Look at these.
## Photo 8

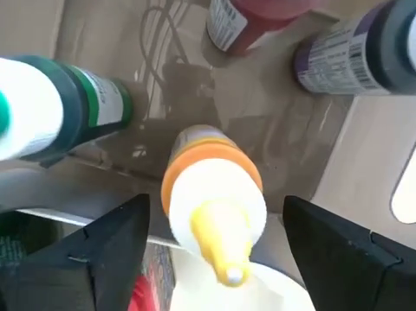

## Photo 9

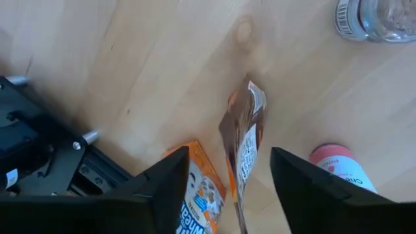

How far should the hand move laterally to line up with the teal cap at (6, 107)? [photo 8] Left: 54 millimeters.
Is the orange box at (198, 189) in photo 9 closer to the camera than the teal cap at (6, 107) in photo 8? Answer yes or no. No.
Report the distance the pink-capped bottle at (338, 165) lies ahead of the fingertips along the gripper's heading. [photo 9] Approximately 37 millimeters.
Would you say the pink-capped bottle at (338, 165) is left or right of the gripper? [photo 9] Right.
